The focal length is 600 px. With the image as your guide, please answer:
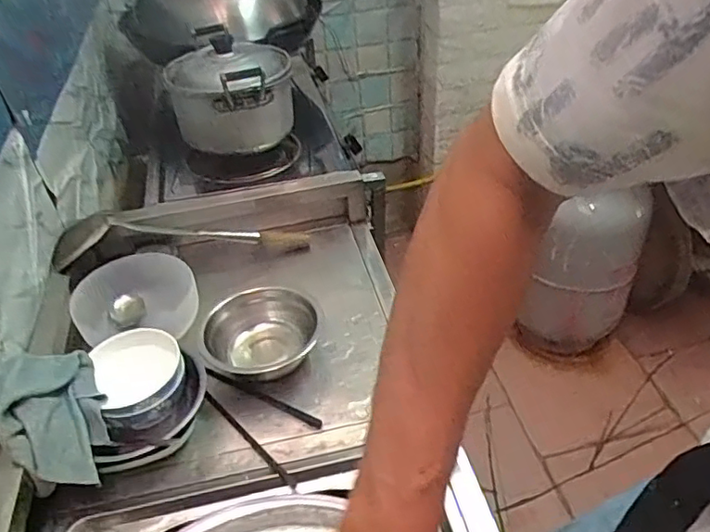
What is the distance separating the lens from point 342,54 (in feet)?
5.859

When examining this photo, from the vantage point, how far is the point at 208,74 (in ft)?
3.272

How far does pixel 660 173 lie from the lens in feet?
0.995

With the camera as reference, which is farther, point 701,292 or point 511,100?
point 701,292

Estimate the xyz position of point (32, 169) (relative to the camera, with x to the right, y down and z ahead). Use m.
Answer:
(-0.440, -0.132, 0.822)

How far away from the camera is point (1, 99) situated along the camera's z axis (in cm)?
74.6

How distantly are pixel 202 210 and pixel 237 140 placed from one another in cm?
19.0

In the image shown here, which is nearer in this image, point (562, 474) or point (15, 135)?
point (15, 135)

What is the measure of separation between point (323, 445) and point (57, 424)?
0.908 ft

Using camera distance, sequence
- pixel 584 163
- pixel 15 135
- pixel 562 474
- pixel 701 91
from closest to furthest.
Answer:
pixel 701 91 < pixel 584 163 < pixel 15 135 < pixel 562 474

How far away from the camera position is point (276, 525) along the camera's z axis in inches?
23.82

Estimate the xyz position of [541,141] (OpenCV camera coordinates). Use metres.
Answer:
(0.098, -0.065, 0.314)

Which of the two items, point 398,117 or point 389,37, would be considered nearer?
point 389,37

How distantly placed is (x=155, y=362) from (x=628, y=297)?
51.86 inches

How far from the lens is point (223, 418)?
0.697 metres

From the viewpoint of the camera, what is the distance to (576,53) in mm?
291

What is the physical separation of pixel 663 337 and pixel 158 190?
1420 millimetres

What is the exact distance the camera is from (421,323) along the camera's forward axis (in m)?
0.351

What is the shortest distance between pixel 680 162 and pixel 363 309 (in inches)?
22.53

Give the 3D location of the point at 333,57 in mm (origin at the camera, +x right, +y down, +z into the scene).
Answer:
(-64, -612, 1761)

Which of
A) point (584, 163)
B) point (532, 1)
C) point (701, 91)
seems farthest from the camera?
point (532, 1)

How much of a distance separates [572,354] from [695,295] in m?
0.388

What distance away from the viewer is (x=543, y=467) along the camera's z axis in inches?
57.64
